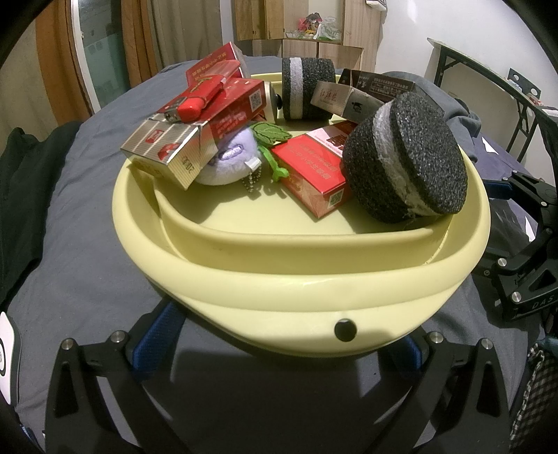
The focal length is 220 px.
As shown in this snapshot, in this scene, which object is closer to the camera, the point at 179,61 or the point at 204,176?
the point at 204,176

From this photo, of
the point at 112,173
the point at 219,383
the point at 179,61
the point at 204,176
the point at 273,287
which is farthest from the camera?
the point at 179,61

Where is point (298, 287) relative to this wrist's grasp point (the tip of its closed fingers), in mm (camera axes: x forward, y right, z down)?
(-72, 7, -18)

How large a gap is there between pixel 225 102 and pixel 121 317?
0.470 feet

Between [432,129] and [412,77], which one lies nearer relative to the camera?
[432,129]

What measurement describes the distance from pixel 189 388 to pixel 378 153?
0.147m

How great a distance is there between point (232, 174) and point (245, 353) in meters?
0.096

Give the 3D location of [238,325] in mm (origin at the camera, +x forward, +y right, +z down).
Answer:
(59, -11, 29)

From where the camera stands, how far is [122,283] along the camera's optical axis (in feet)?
0.370

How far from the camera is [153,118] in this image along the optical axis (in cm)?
10.7

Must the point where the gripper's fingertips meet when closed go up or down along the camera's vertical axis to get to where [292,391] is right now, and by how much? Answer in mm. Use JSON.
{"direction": "down", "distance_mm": 43}

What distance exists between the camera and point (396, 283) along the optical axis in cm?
5.7

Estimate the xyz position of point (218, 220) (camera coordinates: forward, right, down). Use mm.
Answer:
(123, -34, -5)

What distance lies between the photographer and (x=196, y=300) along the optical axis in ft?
0.211

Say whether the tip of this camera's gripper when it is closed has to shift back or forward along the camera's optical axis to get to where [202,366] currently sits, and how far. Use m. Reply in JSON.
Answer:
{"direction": "back", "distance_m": 0.043}

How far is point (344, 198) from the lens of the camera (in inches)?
4.81

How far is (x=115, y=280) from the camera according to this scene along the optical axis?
4.47 inches

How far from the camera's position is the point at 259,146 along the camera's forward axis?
4.90 inches

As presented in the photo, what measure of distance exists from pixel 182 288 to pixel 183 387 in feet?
0.212

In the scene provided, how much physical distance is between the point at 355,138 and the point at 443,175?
5.0 cm

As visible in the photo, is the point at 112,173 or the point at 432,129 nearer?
the point at 432,129

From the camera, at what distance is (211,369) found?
87 mm

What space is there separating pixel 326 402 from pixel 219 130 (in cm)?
14.9

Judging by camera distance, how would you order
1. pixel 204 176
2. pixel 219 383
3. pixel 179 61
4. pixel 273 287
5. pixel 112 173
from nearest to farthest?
pixel 273 287
pixel 219 383
pixel 204 176
pixel 112 173
pixel 179 61

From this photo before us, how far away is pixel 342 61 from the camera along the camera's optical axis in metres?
1.242

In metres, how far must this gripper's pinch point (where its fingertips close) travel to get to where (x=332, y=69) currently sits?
0.182

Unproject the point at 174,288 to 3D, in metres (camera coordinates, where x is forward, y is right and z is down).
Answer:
(0.066, -0.035, 0.020)
